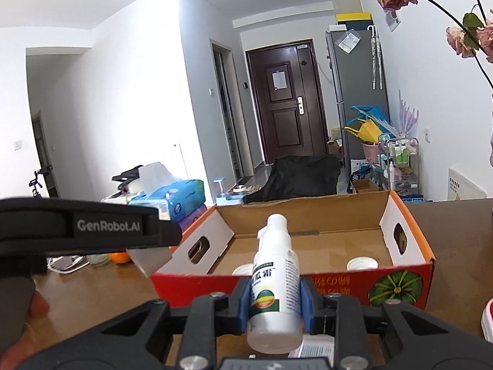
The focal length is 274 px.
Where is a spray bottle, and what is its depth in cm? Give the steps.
Pixel: (275, 280)
Edges: (251, 283), (299, 285)
Size in pixels = sqrt((299 - 251)^2 + (285 - 283)^2) = 48 px
Physical size ≈ 2.4 cm
Distance from the camera = focal length * physical size / size in pixels = 274 * 2.4 / 48 = 13.7 cm
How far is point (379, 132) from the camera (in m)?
2.34
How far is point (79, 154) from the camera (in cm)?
303.0
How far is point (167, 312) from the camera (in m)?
0.08
